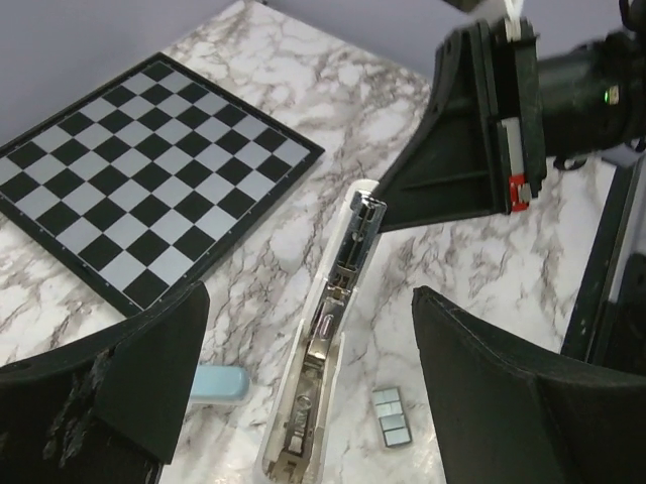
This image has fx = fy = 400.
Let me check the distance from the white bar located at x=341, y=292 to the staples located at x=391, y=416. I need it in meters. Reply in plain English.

The actual distance between the white bar located at x=341, y=292 and the staples located at x=391, y=416 is close to 0.218 m.

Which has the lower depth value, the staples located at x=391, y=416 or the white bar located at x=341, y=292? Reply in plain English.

Of the staples located at x=391, y=416 and the white bar located at x=341, y=292, the shallower in depth is the white bar.

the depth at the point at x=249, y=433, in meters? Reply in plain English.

The range from the camera to the point at x=249, y=433 is 0.376 m.

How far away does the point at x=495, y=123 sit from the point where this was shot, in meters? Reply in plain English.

The distance from the camera to the point at x=495, y=123 is 0.201 m.

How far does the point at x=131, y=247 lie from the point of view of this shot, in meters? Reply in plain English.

The depth of the point at x=131, y=247 is 0.437 m.

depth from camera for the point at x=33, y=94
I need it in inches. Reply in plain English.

Measured from the camera, the point at x=33, y=94 is 19.8 in away.

